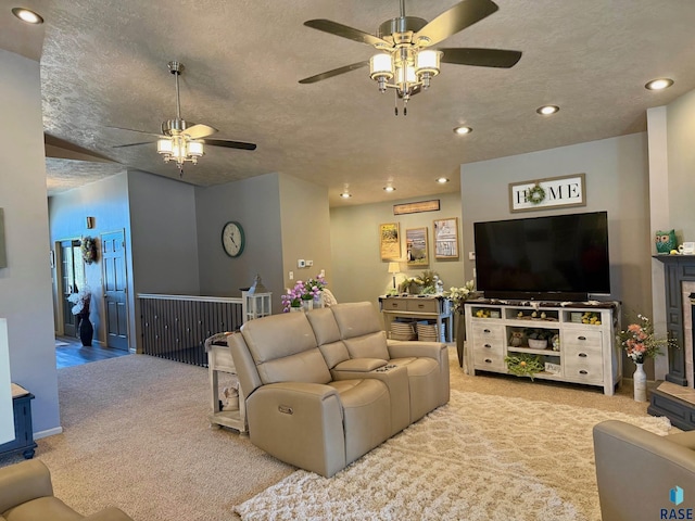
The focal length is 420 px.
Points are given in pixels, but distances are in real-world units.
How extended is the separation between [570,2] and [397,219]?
5475mm

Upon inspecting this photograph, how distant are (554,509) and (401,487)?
814 millimetres

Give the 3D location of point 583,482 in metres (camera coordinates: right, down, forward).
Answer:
(1.39, 1.30, 2.48)

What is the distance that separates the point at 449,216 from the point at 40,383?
19.7ft

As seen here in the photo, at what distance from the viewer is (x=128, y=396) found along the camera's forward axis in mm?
4578

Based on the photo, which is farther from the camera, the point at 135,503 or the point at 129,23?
the point at 129,23

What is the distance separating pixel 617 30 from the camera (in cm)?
269

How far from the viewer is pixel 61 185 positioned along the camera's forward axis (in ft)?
25.0

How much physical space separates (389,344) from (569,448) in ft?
5.52

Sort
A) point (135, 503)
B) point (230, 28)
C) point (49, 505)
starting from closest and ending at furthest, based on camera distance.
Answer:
point (49, 505) → point (135, 503) → point (230, 28)

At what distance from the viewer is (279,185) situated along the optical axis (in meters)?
6.21

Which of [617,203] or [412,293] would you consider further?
[412,293]

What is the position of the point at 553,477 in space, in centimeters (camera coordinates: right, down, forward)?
(124, 131, 254)

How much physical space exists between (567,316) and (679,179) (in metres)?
1.54

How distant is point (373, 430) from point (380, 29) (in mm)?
2450

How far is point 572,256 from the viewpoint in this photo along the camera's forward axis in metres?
4.25

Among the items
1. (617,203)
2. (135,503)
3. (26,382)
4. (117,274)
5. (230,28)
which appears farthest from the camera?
(117,274)

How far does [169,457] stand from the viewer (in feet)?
10.1

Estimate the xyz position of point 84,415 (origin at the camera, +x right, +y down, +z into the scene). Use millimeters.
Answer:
(-2524, 1483, 4047)

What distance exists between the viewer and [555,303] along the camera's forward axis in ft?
13.9

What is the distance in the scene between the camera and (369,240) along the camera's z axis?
324 inches

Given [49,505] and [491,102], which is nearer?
[49,505]

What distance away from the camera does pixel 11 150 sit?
3.46m
